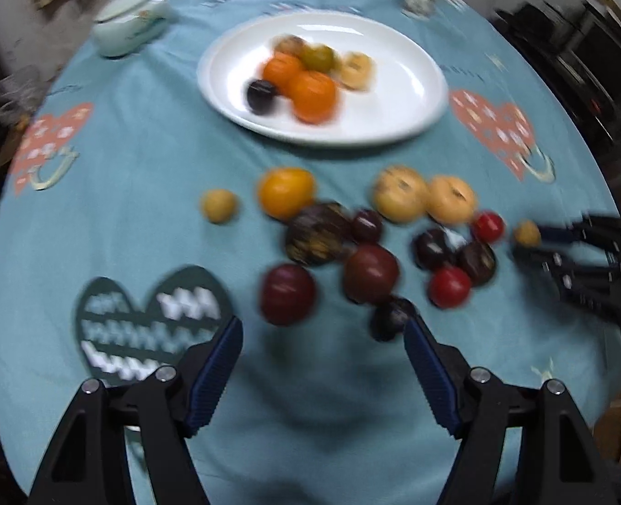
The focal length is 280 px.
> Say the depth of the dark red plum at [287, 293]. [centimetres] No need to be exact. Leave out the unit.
16
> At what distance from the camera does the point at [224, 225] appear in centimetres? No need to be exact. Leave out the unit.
20
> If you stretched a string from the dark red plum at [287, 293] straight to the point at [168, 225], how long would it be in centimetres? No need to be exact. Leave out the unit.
12
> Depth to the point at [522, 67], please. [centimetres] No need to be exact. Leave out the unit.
33
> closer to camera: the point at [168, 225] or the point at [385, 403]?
point at [385, 403]
